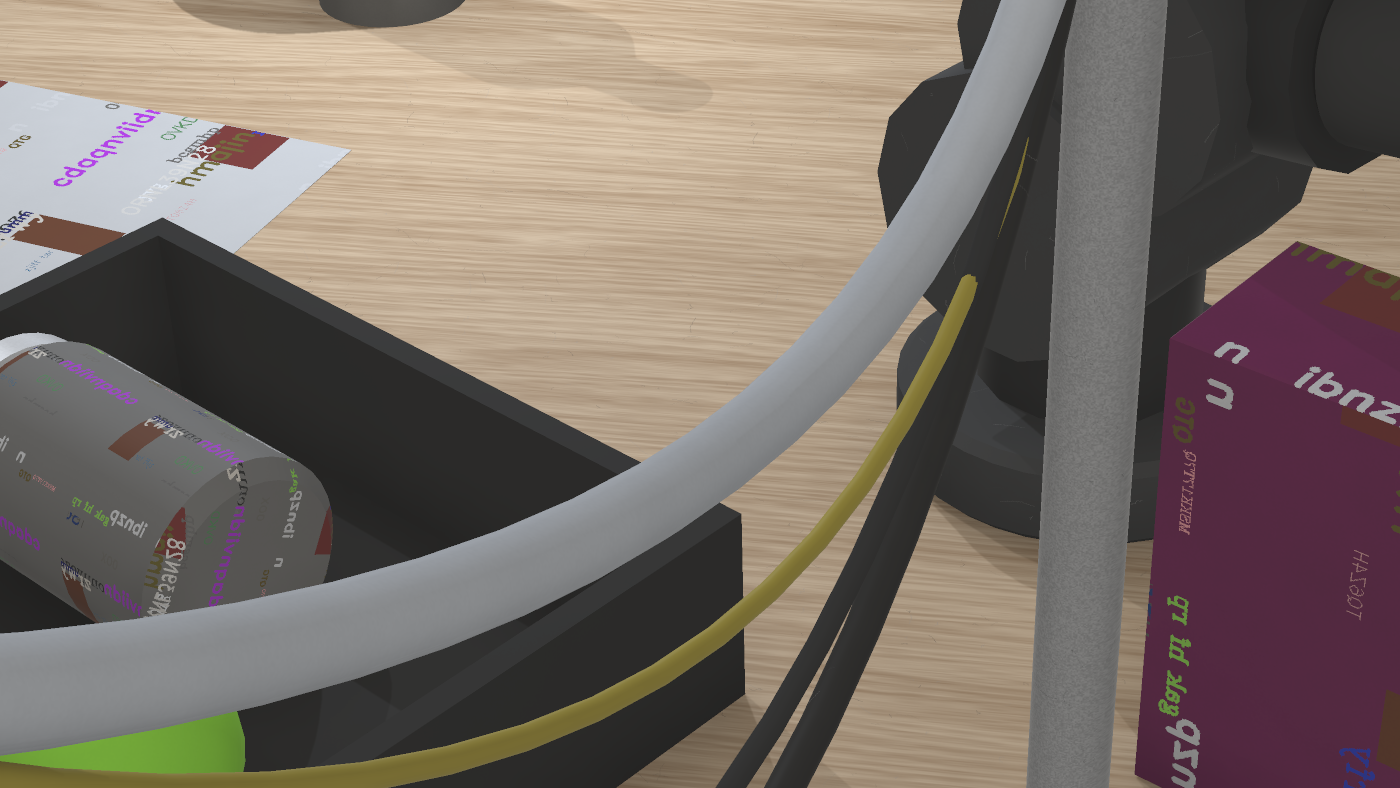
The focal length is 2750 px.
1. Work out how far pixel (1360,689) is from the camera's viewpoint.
80.7cm
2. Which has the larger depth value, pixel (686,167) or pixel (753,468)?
pixel (686,167)
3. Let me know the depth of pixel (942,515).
101.1cm
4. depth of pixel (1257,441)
79.2cm
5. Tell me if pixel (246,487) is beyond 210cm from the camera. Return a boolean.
false
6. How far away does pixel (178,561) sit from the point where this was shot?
88.9cm
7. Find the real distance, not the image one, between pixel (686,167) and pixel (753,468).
79.5cm
